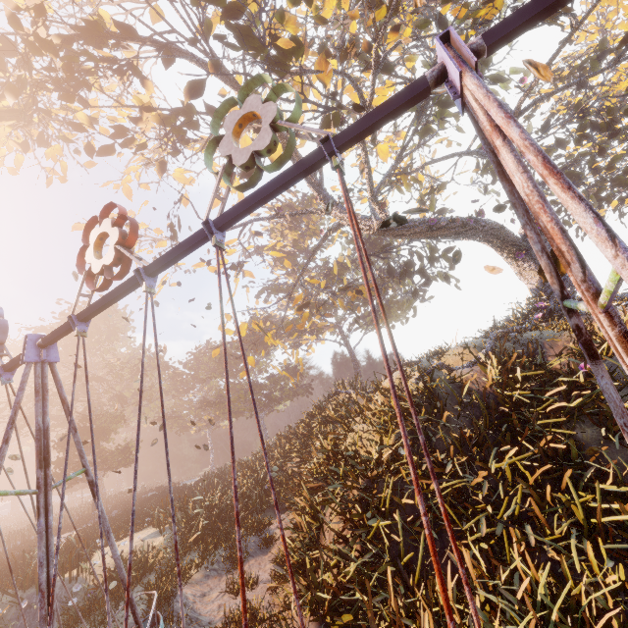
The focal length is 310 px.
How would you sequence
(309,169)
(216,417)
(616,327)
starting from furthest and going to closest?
(216,417) → (309,169) → (616,327)

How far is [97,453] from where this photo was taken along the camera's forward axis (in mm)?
29672

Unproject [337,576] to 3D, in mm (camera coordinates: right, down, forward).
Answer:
(496, 5643, 6750)

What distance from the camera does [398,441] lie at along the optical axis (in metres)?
8.68

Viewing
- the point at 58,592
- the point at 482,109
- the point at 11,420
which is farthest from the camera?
the point at 58,592

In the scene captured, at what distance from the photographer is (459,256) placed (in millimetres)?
4672

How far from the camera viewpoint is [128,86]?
14008 mm

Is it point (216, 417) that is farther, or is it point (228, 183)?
point (216, 417)

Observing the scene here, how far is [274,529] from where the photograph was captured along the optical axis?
12.6m

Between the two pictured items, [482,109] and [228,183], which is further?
[228,183]

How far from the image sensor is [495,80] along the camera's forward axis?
41.8 ft

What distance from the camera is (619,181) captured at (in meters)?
27.4

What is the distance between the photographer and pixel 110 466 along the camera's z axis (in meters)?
28.1

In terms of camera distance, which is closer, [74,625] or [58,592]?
[74,625]

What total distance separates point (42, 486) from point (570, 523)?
27.7 ft

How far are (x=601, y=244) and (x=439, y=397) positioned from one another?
24.9 ft

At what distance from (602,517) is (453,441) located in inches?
102

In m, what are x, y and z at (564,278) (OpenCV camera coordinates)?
(11.11, -1.59, 13.91)

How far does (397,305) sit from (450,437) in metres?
30.3

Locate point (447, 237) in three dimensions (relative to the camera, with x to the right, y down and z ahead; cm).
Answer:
(597, -339, 1399)

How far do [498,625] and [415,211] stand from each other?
6.21m

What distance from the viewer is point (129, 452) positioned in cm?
2886

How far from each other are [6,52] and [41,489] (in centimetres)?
1951
